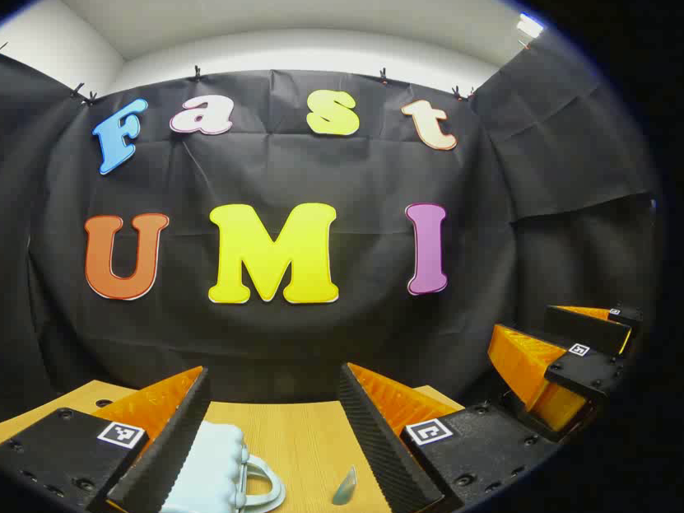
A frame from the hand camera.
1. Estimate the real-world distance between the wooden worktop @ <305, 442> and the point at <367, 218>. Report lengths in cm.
65.8 centimetres
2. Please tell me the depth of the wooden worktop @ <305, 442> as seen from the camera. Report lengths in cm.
45.3 centimetres
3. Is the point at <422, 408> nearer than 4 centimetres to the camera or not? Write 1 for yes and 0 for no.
0
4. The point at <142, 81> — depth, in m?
0.559 metres
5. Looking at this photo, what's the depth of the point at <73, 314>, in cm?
43.9 centimetres
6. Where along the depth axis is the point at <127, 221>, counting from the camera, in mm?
539 millimetres
